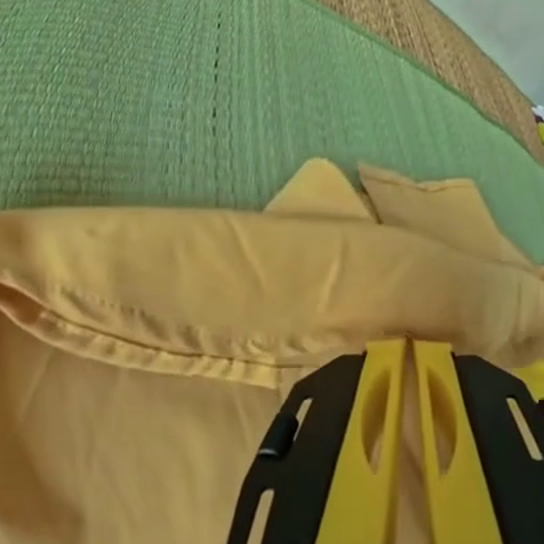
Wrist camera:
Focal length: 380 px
Of the surface at 440,218 and the surface at 431,55, the lower depth value goes to the surface at 440,218.
Ranking the surface at 175,364 and the surface at 478,523 by depth, the farther comes out as the surface at 175,364.
Looking through the camera, the surface at 84,462 is about 5.3 inches away.
Measured from the camera, the surface at 252,206 is 9.0 inches away.
